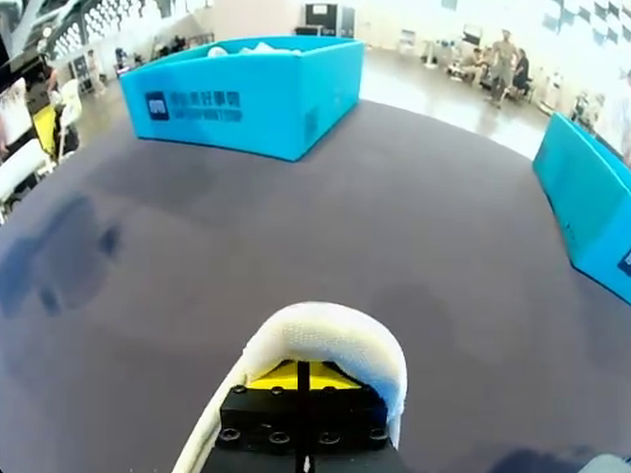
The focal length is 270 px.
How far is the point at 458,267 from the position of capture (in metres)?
0.231

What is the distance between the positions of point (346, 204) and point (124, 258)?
0.243 metres

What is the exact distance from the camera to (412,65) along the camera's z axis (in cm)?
491.3

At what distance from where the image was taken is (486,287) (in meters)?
0.215

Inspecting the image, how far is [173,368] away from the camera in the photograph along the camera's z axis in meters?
0.158

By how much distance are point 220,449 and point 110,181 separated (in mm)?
430

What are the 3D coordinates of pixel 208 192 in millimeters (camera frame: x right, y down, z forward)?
(-125, -53, 295)

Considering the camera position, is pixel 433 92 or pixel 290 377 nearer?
pixel 290 377

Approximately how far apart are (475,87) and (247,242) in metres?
6.877

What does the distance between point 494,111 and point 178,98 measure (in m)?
5.088

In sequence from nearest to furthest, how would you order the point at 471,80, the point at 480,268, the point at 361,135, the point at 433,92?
the point at 480,268
the point at 361,135
the point at 433,92
the point at 471,80

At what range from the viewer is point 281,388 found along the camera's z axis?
8.2cm

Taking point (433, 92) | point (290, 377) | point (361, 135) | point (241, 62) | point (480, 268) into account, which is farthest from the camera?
point (433, 92)

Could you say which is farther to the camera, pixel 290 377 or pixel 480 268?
pixel 480 268

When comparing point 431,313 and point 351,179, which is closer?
point 431,313

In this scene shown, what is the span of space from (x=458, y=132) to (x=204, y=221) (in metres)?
0.494

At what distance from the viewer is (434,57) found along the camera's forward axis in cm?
498.9

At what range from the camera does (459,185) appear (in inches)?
12.91

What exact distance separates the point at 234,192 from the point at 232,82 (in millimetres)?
144

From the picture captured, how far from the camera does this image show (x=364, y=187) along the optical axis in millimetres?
306

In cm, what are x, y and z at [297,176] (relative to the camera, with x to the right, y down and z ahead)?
(-2.2, -7.3, 31.6)

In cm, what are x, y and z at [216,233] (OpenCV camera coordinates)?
(-9.6, -0.4, 25.0)

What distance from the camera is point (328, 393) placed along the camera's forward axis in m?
0.079
